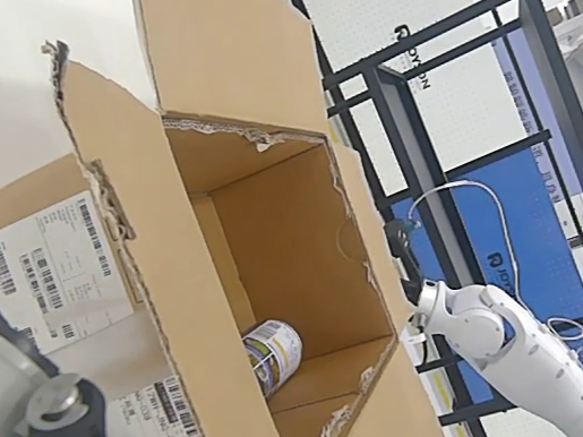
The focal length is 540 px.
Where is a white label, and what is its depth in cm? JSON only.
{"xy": [49, 268], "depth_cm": 31.7}
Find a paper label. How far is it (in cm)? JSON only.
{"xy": [160, 426], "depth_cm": 28.5}
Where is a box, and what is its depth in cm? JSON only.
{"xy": [230, 206], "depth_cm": 61.9}
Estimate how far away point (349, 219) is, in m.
0.59
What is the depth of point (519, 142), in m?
3.14
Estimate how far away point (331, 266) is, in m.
0.60
